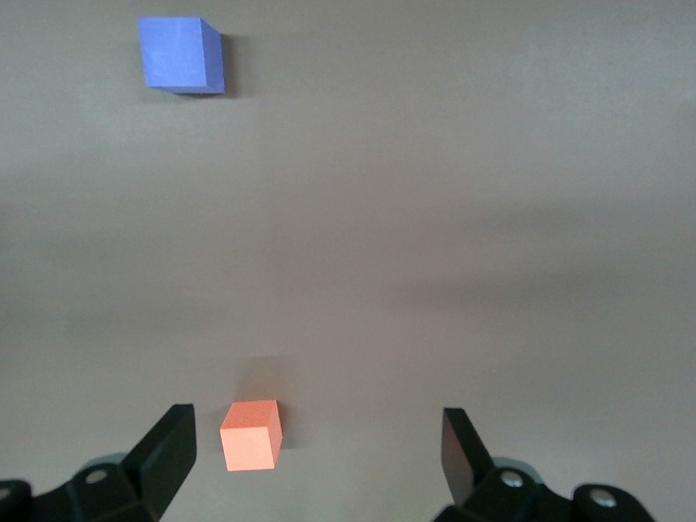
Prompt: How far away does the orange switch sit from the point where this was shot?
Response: I can't spot any orange switch.

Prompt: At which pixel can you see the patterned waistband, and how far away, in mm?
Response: I don't see the patterned waistband anywhere in the frame.

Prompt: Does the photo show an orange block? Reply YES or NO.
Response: YES

